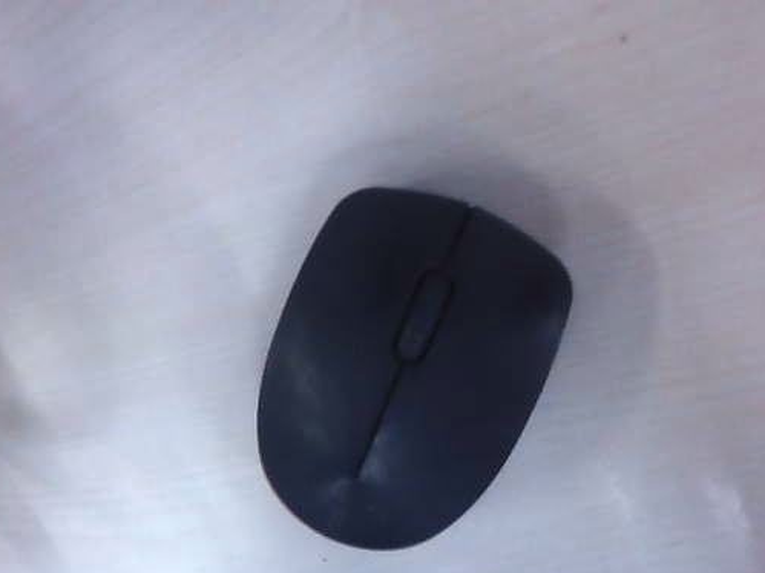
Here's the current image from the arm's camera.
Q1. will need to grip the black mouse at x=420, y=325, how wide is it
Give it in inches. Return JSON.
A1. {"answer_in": 2.4}

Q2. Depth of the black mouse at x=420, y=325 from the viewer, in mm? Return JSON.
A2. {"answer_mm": 151}

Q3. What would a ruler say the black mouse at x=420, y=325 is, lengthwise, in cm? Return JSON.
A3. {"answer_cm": 8.6}

